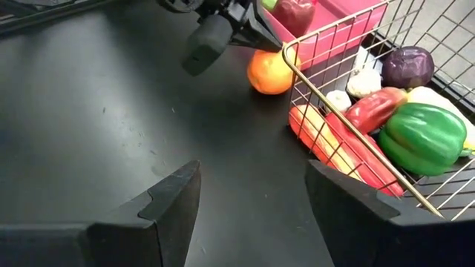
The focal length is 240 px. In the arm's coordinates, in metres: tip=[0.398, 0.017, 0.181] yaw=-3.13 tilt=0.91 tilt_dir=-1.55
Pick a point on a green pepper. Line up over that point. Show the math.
Green pepper: at (423, 134)
Spot straight below the gripper: (247, 236)
Gap right in the image ≈ 0.195 m
Gap up in the image ≈ 0.095 m
Image right, in the arm's axes = (cos(yaw), sin(yaw)) = (cos(-3.13), sin(-3.13)) = (-1.000, -0.012)
Image up, in the arm's axes = (-sin(yaw), cos(yaw)) = (0.012, -1.000)
Move = gap right · image right + gap up · image up = 0.195 · (-1.000, -0.012) + 0.095 · (0.012, -1.000) = (-0.194, -0.097) m
New position = tip + move = (0.398, 0.017) + (-0.194, -0.097) = (0.204, -0.080) m
Distance to move = √((-0.194)² + (-0.097)²) = 0.217 m
Lined up to begin with (within 0.02 m)? 0.217 ≥ 0.02, so no
